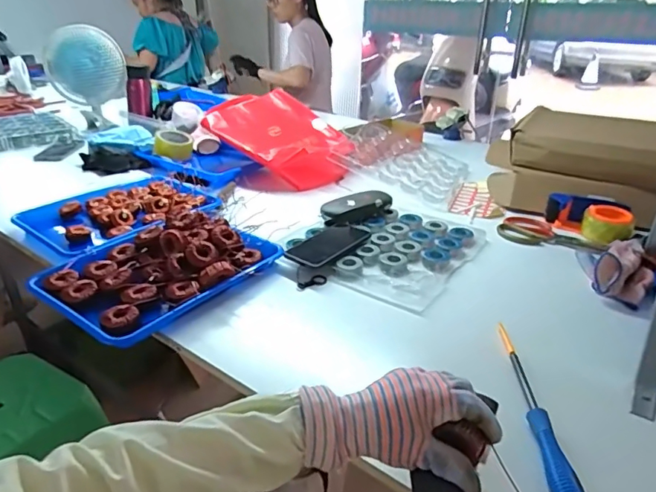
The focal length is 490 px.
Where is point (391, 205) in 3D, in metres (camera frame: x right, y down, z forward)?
(0.129, -0.082, 0.999)

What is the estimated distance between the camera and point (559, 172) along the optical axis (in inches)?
40.23

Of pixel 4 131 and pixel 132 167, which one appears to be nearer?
pixel 132 167

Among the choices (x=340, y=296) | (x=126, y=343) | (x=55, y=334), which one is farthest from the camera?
(x=55, y=334)

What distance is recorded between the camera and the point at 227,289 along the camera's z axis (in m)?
0.769

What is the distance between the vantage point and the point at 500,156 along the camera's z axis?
3.559ft

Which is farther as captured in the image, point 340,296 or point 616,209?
point 616,209

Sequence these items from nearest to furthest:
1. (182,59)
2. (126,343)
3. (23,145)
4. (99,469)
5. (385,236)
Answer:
(99,469) < (126,343) < (385,236) < (23,145) < (182,59)

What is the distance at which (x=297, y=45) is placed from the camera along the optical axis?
6.474 ft

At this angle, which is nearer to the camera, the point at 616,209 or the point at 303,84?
the point at 616,209

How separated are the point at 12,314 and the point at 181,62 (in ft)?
5.387

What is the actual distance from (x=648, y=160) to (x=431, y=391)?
79.9 cm

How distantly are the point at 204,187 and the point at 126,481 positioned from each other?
85.6cm

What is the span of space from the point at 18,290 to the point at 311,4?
163.7 centimetres

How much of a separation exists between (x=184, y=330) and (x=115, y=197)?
0.468 m

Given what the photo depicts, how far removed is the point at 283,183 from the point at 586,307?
694 millimetres

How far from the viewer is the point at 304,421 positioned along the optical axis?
37.7 cm

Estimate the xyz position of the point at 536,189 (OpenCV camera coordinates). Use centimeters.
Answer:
(44.1, -12.0, 104.2)

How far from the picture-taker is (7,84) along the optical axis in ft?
6.771

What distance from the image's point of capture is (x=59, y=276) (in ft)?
2.446

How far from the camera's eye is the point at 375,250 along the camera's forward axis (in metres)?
0.869

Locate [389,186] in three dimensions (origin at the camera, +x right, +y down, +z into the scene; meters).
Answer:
(0.135, -0.130, 1.082)

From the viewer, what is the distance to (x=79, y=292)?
2.352ft
